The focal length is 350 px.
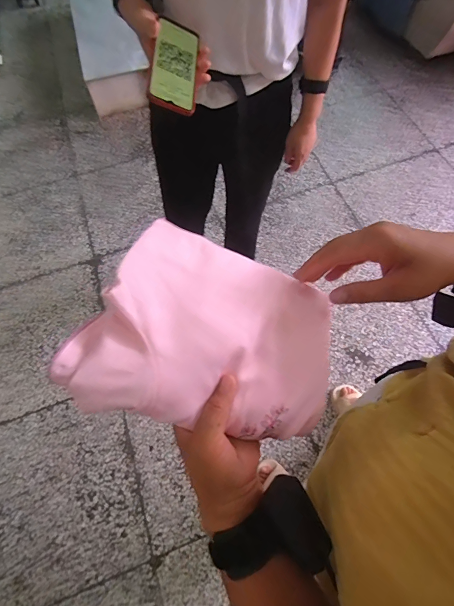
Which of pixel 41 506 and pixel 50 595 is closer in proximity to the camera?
pixel 50 595

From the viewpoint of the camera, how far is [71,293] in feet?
4.916

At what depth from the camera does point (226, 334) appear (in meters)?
0.298

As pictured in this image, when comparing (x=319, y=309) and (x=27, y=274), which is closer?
(x=319, y=309)

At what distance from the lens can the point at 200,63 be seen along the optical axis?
582mm

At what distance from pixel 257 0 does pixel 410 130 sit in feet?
5.389

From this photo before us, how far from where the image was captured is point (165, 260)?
29.6 centimetres

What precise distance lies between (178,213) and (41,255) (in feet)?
2.862

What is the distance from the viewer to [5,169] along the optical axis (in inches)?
71.50

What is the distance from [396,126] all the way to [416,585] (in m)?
2.154

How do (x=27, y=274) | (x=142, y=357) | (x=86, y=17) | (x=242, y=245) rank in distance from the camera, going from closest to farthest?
(x=142, y=357) < (x=242, y=245) < (x=27, y=274) < (x=86, y=17)

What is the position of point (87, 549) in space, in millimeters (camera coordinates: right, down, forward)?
(-435, 771, 1096)

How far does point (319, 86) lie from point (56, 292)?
4.162 ft

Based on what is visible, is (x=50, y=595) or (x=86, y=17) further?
(x=86, y=17)

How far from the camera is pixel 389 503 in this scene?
22.2 centimetres

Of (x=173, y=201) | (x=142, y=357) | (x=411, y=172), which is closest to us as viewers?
(x=142, y=357)

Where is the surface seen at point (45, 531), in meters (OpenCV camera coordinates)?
(-0.576, 0.727, 1.113)

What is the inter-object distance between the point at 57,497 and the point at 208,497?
44.31 inches

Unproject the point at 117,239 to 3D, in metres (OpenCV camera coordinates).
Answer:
(-0.507, -0.293, 1.619)

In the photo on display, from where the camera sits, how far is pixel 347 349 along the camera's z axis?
1.357 meters

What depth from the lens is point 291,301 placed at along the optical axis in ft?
1.170

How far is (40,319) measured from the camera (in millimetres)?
1449

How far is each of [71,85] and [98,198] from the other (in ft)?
2.937
